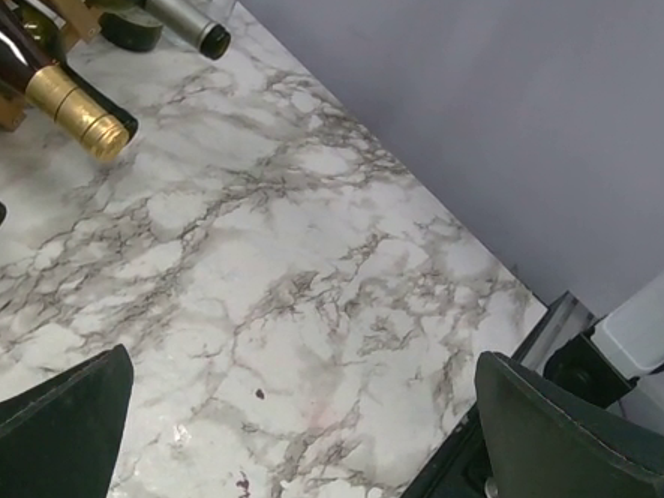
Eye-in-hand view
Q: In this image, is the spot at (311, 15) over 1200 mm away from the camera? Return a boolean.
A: False
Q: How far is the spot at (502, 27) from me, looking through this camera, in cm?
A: 76.5 cm
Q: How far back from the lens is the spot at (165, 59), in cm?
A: 73.1 cm
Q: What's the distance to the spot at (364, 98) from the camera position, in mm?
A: 911 mm
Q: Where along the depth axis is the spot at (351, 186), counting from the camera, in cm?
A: 75.0 cm
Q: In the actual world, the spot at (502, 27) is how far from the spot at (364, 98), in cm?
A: 22.8 cm
